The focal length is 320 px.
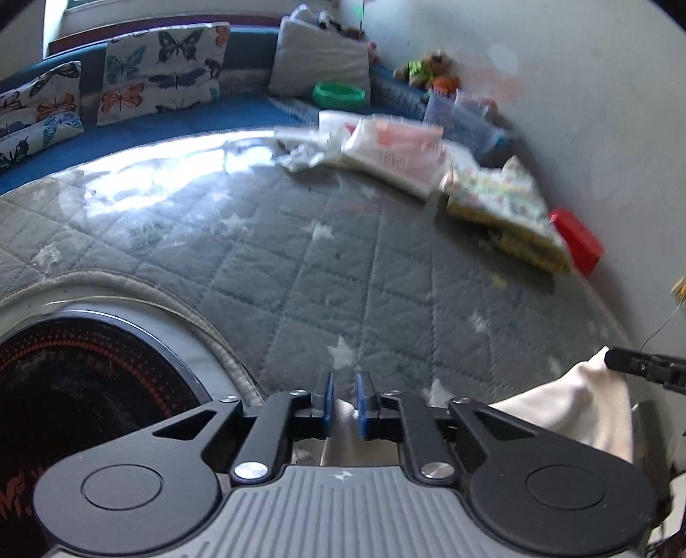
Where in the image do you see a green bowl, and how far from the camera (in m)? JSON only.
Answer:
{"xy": [339, 92], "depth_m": 1.408}

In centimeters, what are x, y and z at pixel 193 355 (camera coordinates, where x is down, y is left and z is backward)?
(3.3, 9.3, -17.8)

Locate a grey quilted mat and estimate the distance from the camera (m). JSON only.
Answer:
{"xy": [300, 266], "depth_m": 0.243}

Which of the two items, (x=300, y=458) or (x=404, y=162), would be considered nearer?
(x=300, y=458)

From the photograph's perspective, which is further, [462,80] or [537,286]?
[462,80]

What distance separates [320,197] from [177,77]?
1400 millimetres

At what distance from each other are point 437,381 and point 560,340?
17.5 centimetres

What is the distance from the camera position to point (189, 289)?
0.20 metres

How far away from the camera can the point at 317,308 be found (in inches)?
8.76

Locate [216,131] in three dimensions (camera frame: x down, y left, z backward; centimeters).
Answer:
(-64.9, 49.1, -102.6)

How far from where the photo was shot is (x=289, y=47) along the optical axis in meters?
1.28

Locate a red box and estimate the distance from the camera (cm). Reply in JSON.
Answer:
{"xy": [579, 245], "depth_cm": 100.0}

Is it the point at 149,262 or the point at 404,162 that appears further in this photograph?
the point at 404,162

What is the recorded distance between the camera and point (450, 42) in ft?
4.29

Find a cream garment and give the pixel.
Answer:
[570, 404]

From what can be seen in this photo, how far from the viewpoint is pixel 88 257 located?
0.628 feet

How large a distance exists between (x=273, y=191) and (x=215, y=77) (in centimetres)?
143.3

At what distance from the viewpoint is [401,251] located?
0.29 meters

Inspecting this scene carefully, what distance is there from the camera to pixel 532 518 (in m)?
0.04

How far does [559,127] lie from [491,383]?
1.52m

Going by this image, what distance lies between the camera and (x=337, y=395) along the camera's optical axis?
7.27 inches
